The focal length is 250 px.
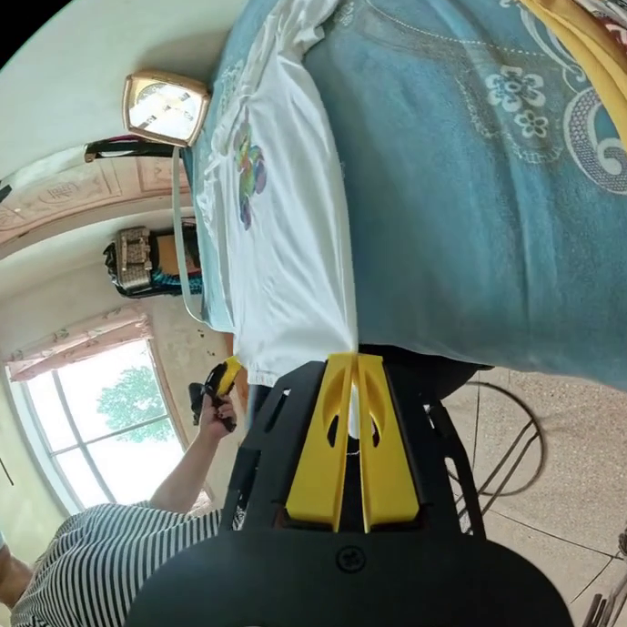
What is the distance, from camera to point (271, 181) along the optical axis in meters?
0.423

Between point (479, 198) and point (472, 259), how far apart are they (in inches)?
1.70

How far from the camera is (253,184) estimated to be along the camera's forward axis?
1.669 ft

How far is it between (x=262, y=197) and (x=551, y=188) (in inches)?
18.12

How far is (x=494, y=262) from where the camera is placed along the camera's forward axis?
139 mm

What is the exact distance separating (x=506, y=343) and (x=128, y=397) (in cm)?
426.4

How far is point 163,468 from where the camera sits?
3321mm

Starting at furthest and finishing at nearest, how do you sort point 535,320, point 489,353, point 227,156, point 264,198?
point 227,156 > point 264,198 > point 489,353 > point 535,320

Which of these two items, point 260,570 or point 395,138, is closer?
point 260,570

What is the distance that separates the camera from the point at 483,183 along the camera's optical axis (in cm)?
13.7

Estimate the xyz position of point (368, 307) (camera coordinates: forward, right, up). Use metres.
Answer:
(0.253, 0.054, 0.007)

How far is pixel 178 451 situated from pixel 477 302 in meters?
4.555

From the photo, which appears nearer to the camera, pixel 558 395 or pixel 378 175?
pixel 378 175

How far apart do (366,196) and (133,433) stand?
4.464 m

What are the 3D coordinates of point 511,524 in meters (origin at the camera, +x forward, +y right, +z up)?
(0.547, 0.759, -0.796)

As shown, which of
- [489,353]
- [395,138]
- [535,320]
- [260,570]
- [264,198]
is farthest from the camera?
[264,198]

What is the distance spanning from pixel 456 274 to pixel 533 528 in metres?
1.092

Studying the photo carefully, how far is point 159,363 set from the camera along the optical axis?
3.195 m

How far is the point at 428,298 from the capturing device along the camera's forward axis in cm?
19.2

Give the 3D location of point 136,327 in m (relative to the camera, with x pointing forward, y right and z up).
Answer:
(2.961, -2.340, -0.075)

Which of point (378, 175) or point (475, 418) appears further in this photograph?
point (475, 418)

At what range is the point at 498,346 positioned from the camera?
0.481ft

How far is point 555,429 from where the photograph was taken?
0.465 metres
